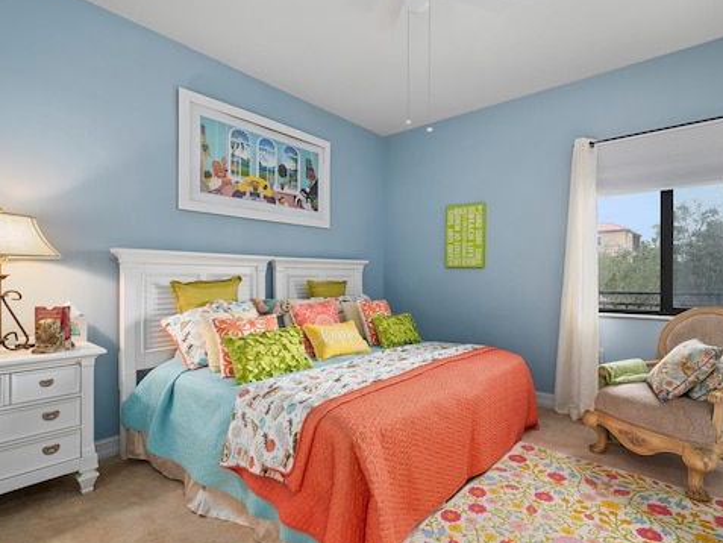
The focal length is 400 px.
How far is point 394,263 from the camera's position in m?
4.55

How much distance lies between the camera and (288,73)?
3351 mm

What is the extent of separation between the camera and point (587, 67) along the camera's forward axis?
2994 mm

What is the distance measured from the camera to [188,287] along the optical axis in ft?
9.36

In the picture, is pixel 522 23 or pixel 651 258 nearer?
pixel 522 23

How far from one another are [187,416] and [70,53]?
225cm

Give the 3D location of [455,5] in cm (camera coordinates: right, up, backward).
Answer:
(59, 163, -242)

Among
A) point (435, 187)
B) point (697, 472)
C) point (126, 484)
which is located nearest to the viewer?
point (697, 472)

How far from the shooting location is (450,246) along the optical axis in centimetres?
401

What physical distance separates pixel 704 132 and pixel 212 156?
3589 mm

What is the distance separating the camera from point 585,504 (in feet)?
6.19

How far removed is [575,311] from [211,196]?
3.02 m

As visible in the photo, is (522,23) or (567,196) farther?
(567,196)

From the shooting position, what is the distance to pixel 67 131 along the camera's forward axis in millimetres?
2592

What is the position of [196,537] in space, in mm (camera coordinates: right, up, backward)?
(-730, -1200, -1845)

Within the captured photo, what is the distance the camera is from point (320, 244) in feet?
13.1

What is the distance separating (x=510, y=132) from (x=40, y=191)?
138 inches

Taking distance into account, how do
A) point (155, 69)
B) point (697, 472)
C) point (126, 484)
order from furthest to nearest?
1. point (155, 69)
2. point (126, 484)
3. point (697, 472)

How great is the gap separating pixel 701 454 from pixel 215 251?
133 inches

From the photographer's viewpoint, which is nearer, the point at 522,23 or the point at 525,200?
the point at 522,23

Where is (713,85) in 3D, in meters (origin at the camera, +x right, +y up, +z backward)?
(2.47, 1.30, -2.56)

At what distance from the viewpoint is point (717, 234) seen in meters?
2.73

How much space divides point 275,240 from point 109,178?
1.27 m
